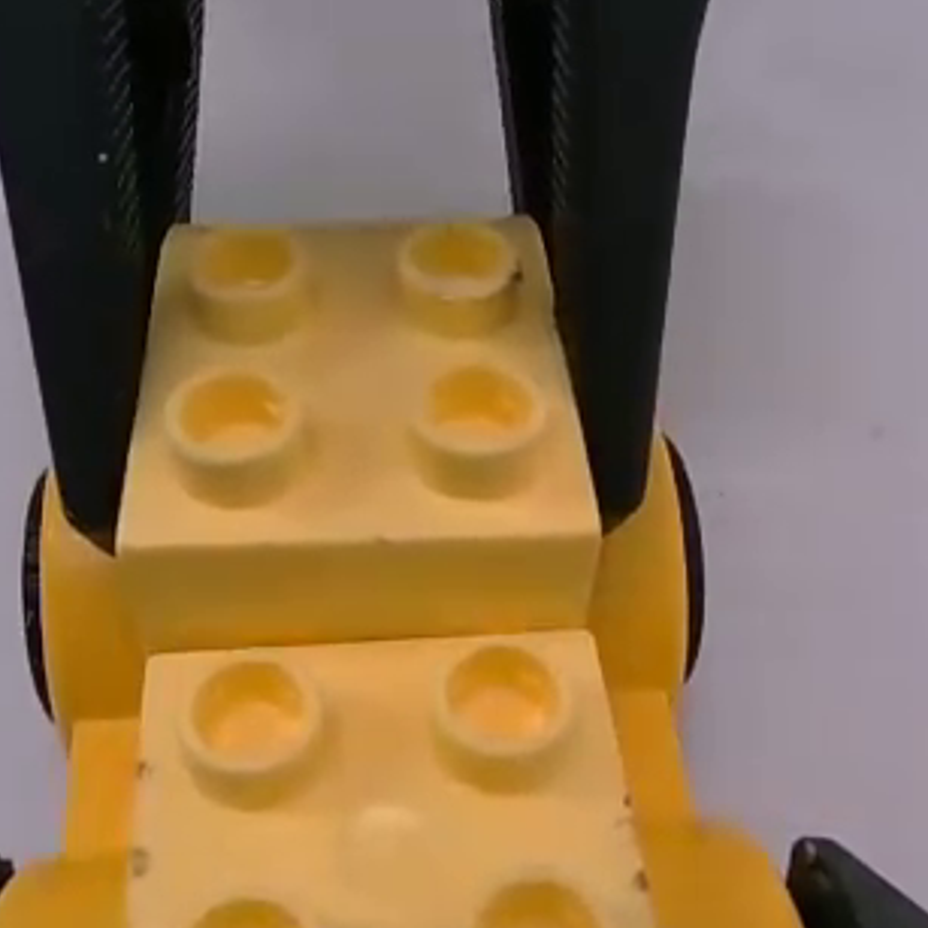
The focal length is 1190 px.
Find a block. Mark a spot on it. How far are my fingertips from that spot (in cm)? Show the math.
Where the fingertips would meet: at (393, 914), depth ≈ 9.5 cm
Block: at (358, 467), depth ≈ 8.5 cm
Ahead = object depth - fingertip depth = 8.5 - 9.5 = -1.0 cm
Right of the fingertips ≈ -0.3 cm
Down from the fingertips ≈ -3.6 cm
Total distance = √(ahead² + right² + down²) = √((-1.0)² + (-0.3)² + (-3.6)²) = 3.7 cm
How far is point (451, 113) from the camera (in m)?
0.202
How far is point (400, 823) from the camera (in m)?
0.075
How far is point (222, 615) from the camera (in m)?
0.084
